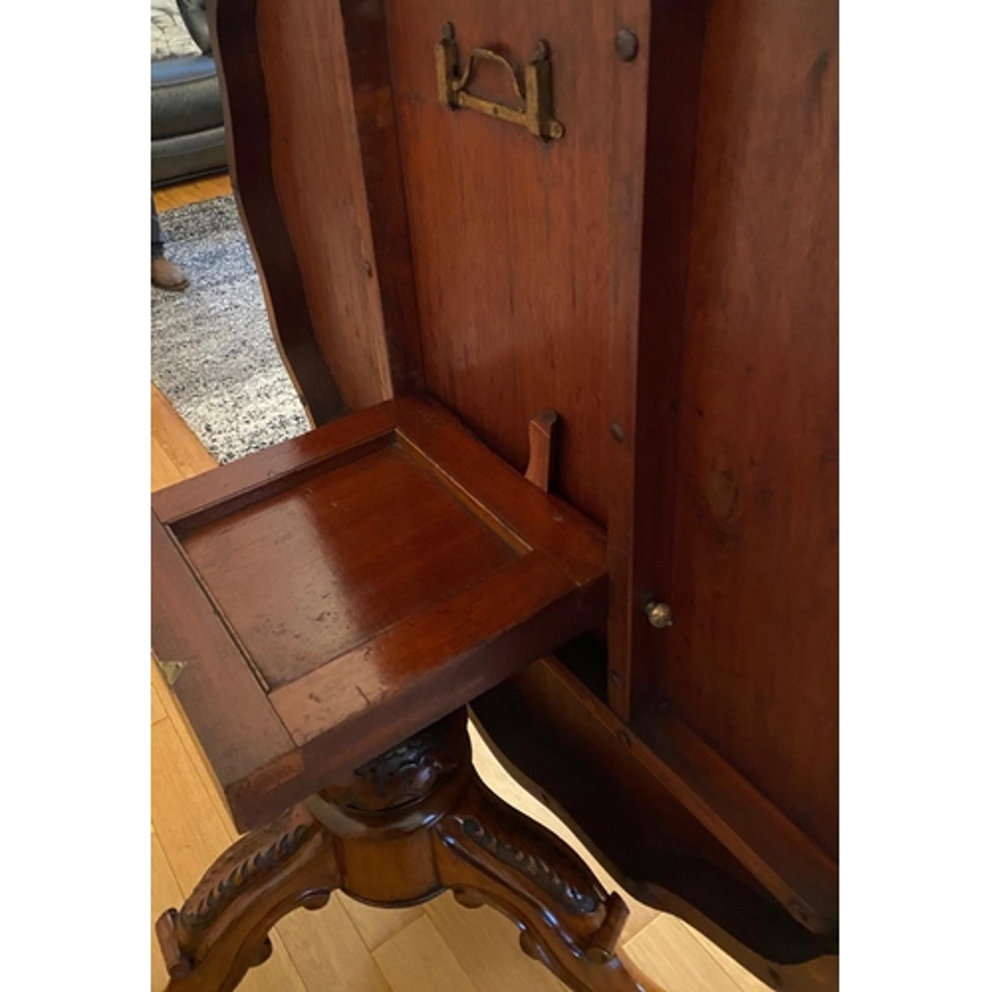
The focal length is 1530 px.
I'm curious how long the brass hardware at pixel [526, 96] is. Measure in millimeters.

97

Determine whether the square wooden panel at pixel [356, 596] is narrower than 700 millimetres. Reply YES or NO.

YES.

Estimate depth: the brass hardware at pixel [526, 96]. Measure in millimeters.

995

